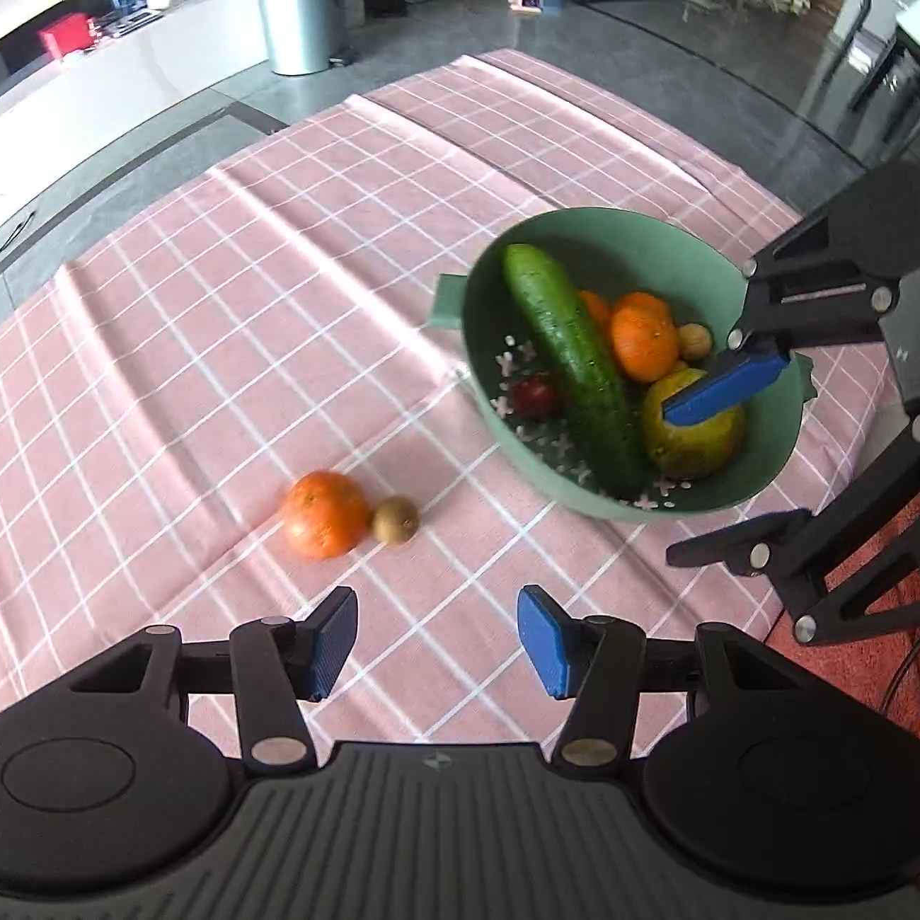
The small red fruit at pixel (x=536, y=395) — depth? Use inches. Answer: 11.7 inches
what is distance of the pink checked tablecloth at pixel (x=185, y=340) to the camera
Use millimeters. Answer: 339 millimeters
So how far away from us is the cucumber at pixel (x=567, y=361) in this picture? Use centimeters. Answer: 26.9 centimeters
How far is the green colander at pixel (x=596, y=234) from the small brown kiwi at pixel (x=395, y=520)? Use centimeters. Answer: 21.3 centimeters
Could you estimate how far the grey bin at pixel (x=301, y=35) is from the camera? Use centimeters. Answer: 106.8 centimeters
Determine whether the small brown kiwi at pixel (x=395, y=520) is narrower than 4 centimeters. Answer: Yes
